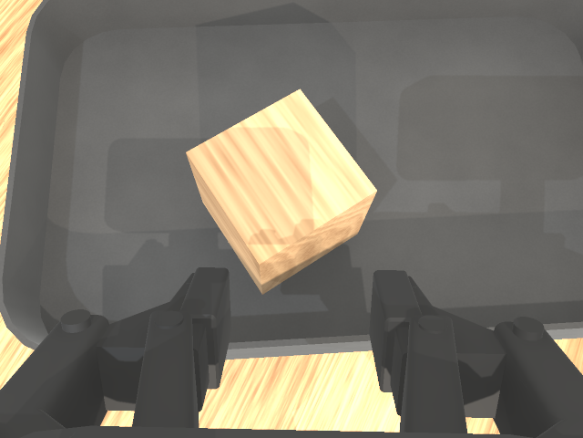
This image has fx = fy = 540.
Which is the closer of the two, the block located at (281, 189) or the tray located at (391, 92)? The block
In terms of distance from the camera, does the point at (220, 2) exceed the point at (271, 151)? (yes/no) Yes
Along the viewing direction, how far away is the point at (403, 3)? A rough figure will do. ~0.26 meters
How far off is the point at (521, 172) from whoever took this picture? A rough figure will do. ~0.24 meters
